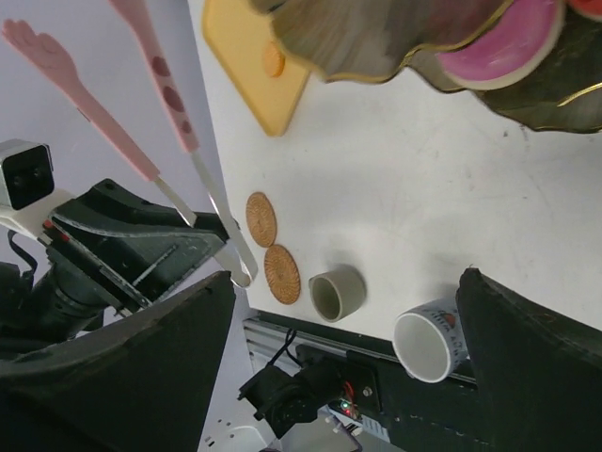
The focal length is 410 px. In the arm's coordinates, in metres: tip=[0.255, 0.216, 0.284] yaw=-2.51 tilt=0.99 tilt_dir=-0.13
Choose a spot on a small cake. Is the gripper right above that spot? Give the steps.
Small cake: pixel (493, 63)
Where the gripper would land: (597, 191)
Error right in the image ≈ -0.012 m
Error up in the image ≈ 0.085 m
Image right, in the arm's axes = (cos(yaw), sin(yaw)) = (cos(-2.51), sin(-2.51)) = (-0.807, -0.590)
Image up, in the arm's axes = (-sin(yaw), cos(yaw)) = (0.590, -0.807)
Move = error right × image right + error up × image up = -0.012 × (-0.807, -0.590) + 0.085 × (0.590, -0.807) = (0.060, -0.062) m
Target = tip + move = (0.255, 0.216) + (0.060, -0.062) = (0.315, 0.154) m
Length of the move = √(0.060² + (-0.062)²) = 0.086 m
Lined up (within 0.02 m)? 0.086 ≥ 0.02, so no
